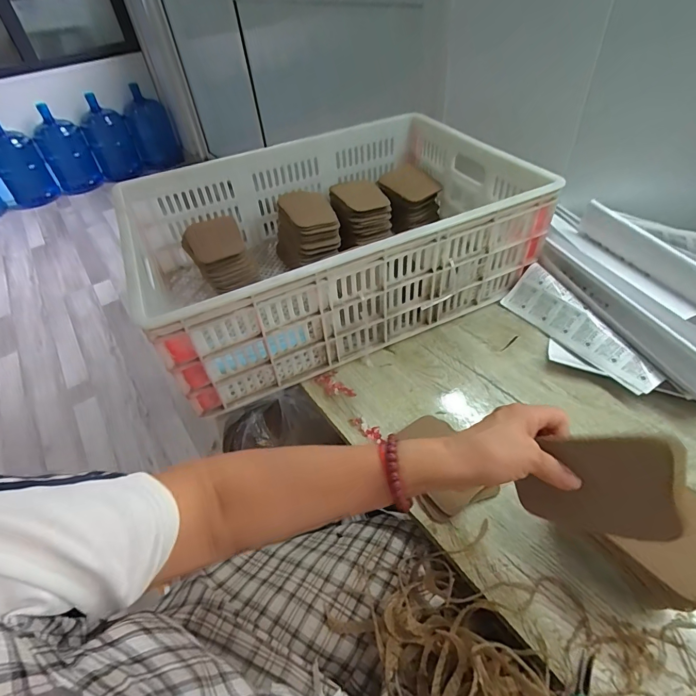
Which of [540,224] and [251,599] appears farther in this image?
[540,224]

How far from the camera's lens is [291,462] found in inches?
12.70

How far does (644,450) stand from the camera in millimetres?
304

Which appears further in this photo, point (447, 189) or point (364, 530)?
point (447, 189)

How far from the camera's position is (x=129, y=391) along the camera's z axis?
5.030ft

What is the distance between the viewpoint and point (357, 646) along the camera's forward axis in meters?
0.409

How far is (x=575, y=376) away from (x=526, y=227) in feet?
0.772

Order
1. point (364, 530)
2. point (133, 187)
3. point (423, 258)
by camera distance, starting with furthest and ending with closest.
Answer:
point (133, 187)
point (423, 258)
point (364, 530)

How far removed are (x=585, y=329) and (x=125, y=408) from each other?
149.7 centimetres

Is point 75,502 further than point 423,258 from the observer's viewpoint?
No

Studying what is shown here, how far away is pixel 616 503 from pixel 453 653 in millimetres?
198

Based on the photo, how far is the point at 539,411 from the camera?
1.140 ft

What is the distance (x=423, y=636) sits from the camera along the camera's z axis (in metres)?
0.383

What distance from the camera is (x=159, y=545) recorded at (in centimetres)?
25.3

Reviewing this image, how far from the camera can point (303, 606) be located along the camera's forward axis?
420 millimetres

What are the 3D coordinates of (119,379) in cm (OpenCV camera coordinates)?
(-87.9, 12.0, 156.4)

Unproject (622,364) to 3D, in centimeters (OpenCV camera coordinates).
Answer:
(36.8, 2.2, 54.5)

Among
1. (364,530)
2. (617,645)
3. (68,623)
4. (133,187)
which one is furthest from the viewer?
(133,187)

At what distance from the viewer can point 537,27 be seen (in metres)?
1.155

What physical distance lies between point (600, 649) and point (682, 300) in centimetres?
44.1

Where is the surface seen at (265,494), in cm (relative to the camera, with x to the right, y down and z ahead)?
(-6.5, 11.6, 32.2)

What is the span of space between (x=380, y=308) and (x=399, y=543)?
0.308 meters

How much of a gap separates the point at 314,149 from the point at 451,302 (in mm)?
426
